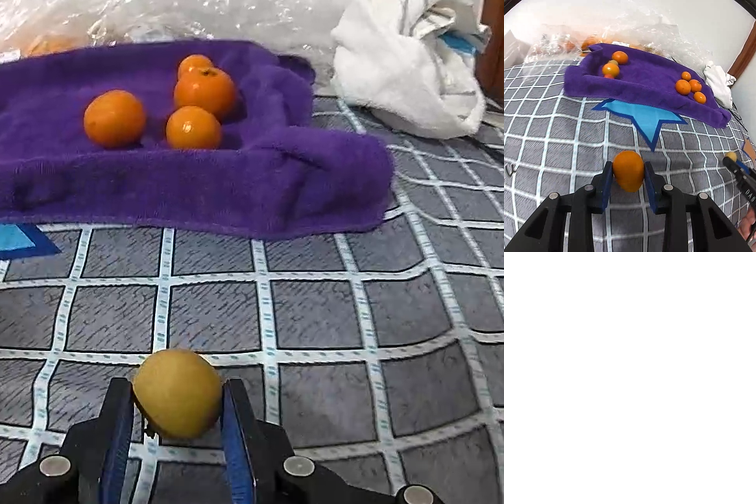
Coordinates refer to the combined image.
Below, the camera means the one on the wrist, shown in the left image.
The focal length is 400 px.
Which of the yellow fruit @ (177, 392) and pixel (130, 84) is at the front, depth-wise? Answer in a sentence. Answer: In the comparison between the yellow fruit @ (177, 392) and pixel (130, 84), the closer to the camera is the yellow fruit @ (177, 392).
depth from camera for pixel (363, 191)
Answer in cm. Answer in a sentence. Answer: Measured from the camera, pixel (363, 191) is 19.3 centimeters away.
Judge whether pixel (456, 121) lies more than 10 centimeters away from the camera. Answer: Yes
